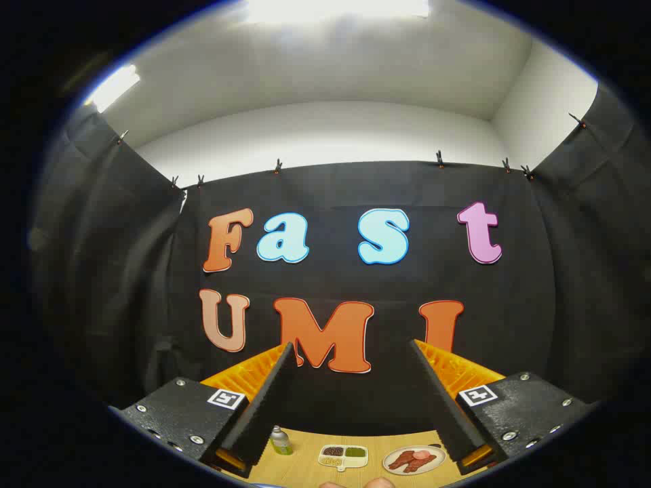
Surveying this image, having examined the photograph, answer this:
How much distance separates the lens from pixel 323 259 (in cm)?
81.4

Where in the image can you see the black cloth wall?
(116, 271)

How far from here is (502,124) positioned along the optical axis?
1.74m

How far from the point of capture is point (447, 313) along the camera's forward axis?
25.32 inches

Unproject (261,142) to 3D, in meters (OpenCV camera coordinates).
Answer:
(-0.724, -1.253, 2.113)

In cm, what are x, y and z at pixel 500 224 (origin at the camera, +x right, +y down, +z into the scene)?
(71.4, -10.2, 70.6)

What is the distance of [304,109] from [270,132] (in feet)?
1.81

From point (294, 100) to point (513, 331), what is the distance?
315.4 centimetres

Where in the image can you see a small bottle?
(281, 441)

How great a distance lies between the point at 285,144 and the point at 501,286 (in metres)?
2.27

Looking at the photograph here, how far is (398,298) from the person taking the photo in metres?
0.70

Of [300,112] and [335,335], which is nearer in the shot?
[335,335]

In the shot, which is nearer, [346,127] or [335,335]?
[335,335]

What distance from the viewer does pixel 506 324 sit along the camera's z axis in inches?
22.05

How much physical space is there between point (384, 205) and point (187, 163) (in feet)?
8.36

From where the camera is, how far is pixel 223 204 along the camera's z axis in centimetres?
109.5

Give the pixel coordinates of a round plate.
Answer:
(415,459)

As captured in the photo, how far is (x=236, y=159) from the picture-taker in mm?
2085

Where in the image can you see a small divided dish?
[343,456]

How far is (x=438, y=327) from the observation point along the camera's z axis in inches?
25.09
